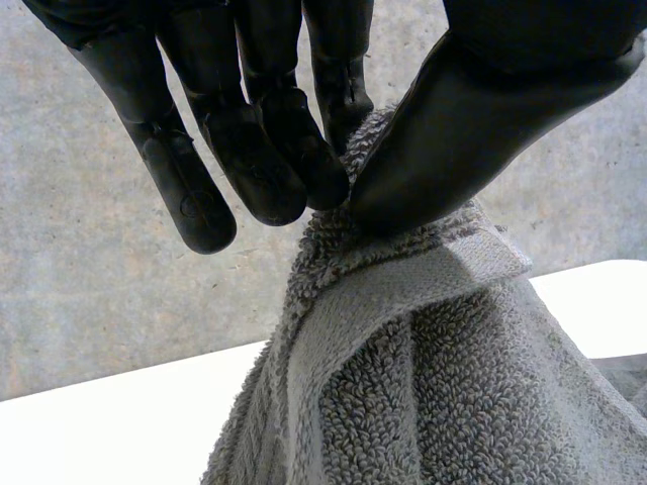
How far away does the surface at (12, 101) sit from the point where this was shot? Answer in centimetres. 48.3 centimetres
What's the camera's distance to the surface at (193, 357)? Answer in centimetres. 59.0 centimetres
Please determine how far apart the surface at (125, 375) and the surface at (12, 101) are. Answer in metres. 0.380 metres
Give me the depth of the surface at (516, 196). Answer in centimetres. 76.1 centimetres
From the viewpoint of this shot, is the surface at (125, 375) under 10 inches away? no
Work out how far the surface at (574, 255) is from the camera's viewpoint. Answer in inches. 32.7 inches
